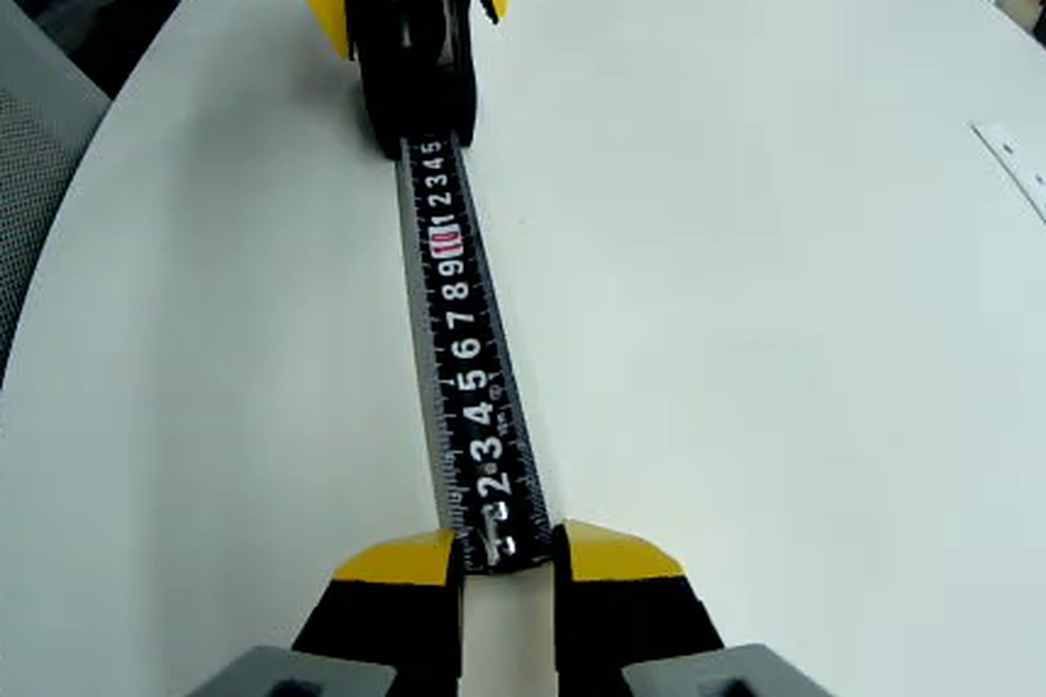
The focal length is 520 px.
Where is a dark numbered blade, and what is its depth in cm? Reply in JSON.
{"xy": [481, 447], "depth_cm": 12.8}
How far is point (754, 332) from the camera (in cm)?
15.8
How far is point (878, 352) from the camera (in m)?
0.15
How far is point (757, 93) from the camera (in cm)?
23.5
